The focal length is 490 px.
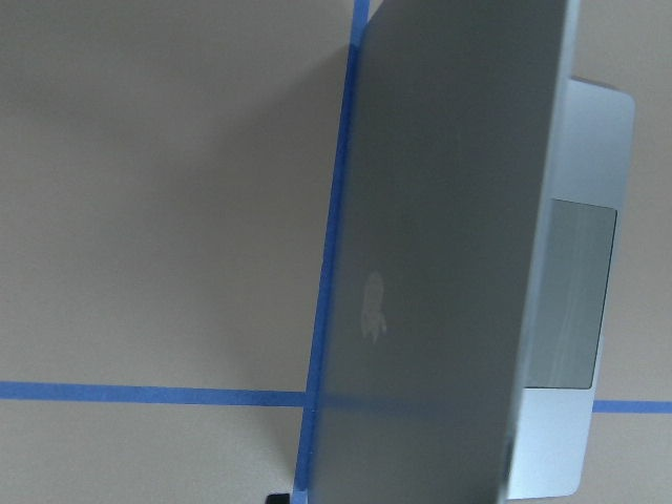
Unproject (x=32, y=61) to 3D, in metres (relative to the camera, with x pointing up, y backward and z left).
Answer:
(0.102, -0.258, 0.161)

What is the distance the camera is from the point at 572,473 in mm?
362

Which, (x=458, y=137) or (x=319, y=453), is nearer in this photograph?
(x=458, y=137)

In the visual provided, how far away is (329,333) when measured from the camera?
301 millimetres

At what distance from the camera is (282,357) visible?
0.309m

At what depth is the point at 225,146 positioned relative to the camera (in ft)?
0.949

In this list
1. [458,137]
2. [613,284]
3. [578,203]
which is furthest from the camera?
[613,284]

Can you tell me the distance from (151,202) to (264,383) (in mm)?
130

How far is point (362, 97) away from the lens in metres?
0.282

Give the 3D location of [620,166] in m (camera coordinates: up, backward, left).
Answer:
(0.062, -0.344, -0.201)

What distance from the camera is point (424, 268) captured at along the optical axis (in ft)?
0.560

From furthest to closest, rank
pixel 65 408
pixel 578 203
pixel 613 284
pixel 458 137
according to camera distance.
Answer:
pixel 613 284 > pixel 578 203 > pixel 65 408 > pixel 458 137

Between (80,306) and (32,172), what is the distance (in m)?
0.077

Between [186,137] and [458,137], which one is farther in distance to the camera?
[186,137]

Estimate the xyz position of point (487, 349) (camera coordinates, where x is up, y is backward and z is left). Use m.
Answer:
(-0.025, -0.126, -0.039)

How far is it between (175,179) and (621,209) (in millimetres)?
303

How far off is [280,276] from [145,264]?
3.13 inches

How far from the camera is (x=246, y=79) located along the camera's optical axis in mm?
289

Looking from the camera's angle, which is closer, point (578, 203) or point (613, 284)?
point (578, 203)

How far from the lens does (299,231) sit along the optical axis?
306 mm

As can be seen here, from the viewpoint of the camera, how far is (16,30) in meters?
0.254

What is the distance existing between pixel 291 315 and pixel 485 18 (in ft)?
0.688

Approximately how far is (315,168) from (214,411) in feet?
0.534
